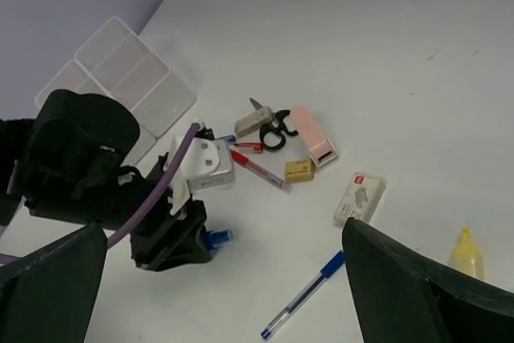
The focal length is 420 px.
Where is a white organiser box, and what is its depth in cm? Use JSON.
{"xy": [115, 58], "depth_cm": 66.0}
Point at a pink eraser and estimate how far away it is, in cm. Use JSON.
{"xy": [321, 149], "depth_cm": 44.4}
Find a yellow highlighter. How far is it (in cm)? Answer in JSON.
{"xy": [465, 257], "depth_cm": 33.0}
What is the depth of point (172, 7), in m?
0.88
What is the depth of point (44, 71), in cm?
80.4
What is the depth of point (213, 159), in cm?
35.3
